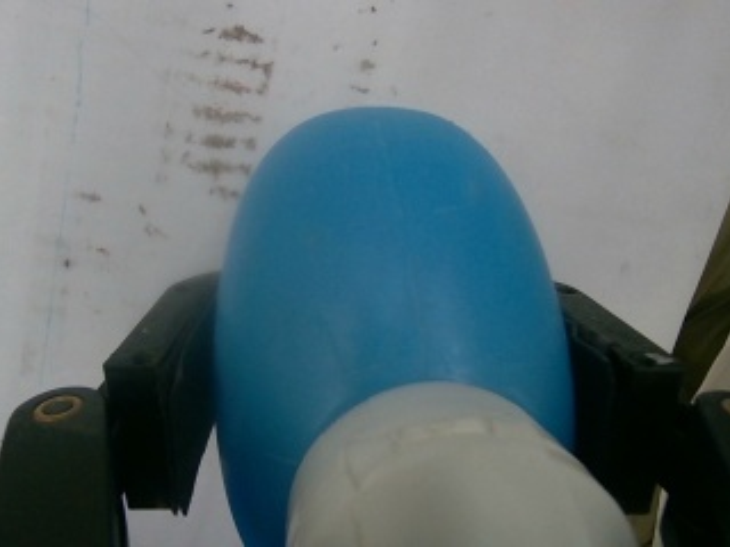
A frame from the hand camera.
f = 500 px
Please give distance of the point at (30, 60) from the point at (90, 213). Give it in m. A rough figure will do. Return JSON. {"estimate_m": 0.07}
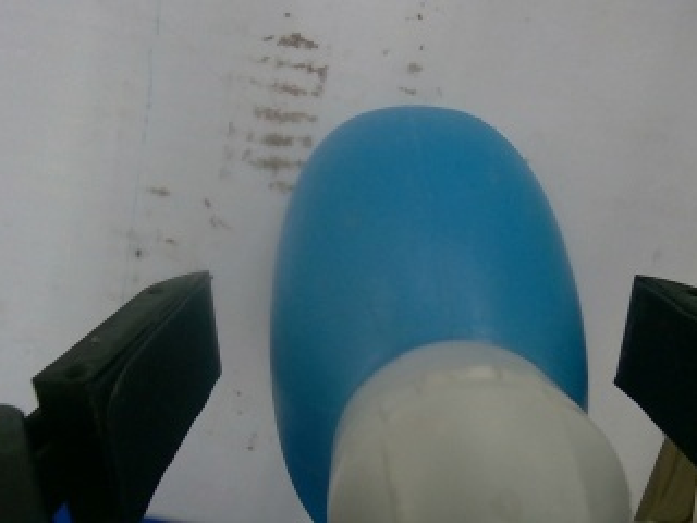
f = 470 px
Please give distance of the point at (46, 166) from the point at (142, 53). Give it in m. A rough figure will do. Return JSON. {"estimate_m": 0.07}
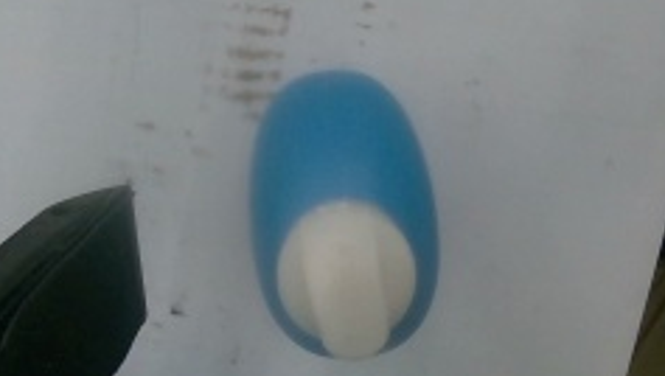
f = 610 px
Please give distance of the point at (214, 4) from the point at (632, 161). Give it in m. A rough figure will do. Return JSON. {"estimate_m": 0.24}
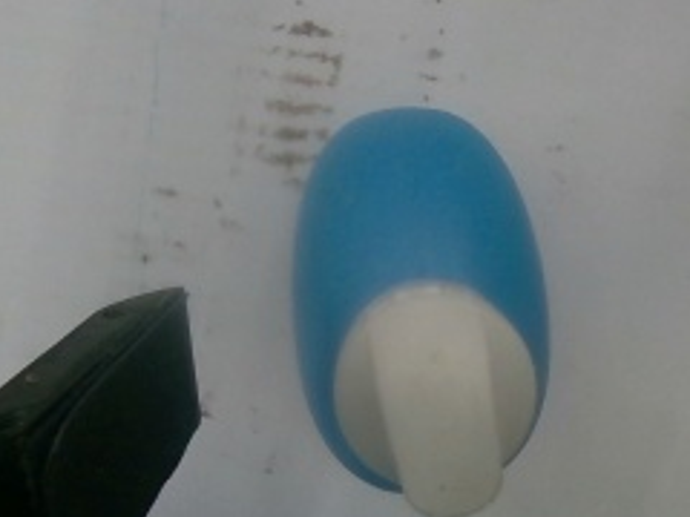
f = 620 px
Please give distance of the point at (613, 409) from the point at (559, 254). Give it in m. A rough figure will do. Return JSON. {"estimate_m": 0.08}
